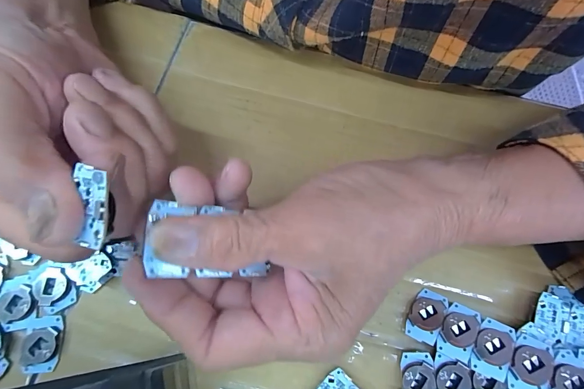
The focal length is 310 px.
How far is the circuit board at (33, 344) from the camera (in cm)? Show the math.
Endpoints: (36, 317), (36, 374)
Actual span ≈ 3.1 cm
Span in pixels = 374 - 317 = 57 px
Distance = focal length × actual span / span in pixels = 310 × 3.1 / 57 = 16.9 cm
